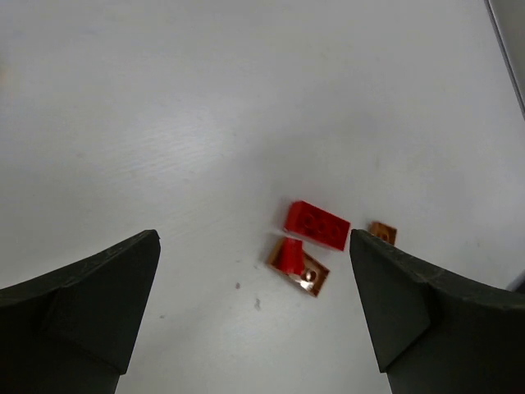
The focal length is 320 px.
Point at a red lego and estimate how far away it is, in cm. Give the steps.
Position in the image: (307, 221)
Endpoints: (312, 239), (323, 211)
Apparent span = √((323 − 312)² + (239 − 211)²) = 30 px
Real span ≈ 3.1 cm
Depth = focal length × real span ÷ apparent span = 320 × 3.1 ÷ 30 = 33.1 cm
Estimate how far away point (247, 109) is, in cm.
32.0
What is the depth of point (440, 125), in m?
0.443
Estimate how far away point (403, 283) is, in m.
0.093
